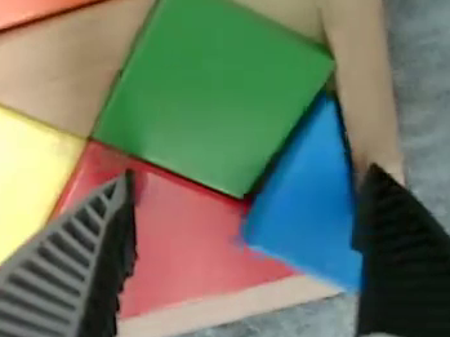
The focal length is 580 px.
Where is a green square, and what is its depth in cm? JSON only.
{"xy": [218, 81], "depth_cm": 11.2}
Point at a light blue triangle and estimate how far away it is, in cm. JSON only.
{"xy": [301, 214], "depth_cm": 12.2}
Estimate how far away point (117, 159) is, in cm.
11.9
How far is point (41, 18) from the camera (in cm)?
10.8
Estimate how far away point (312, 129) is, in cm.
11.6
